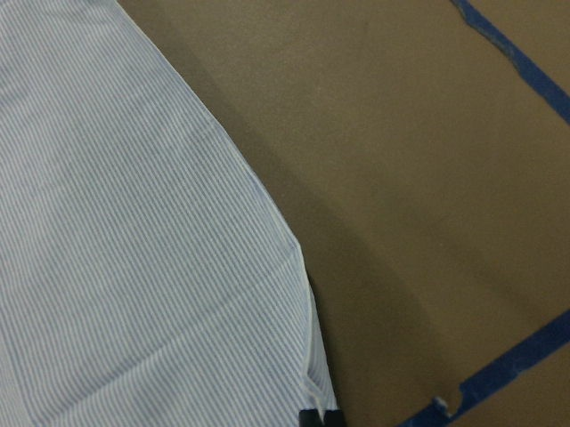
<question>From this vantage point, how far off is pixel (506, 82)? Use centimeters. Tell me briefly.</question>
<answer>20.6cm or so.</answer>
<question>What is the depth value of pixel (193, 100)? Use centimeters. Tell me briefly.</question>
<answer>The depth is 23.3cm.</answer>
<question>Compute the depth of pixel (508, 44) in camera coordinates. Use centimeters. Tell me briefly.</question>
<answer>Its depth is about 21.1cm.</answer>
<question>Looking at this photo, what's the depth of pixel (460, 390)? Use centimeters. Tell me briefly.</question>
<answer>17.4cm or so.</answer>
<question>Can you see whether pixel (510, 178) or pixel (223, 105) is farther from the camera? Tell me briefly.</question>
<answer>Pixel (223, 105) is further away.</answer>
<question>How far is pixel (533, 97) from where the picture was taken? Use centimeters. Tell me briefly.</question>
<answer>Somewhere near 20.2cm.</answer>
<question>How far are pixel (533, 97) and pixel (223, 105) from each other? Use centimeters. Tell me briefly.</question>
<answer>Straight line: 15.9cm.</answer>
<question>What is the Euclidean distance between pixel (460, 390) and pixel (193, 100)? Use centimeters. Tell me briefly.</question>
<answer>About 19.7cm.</answer>
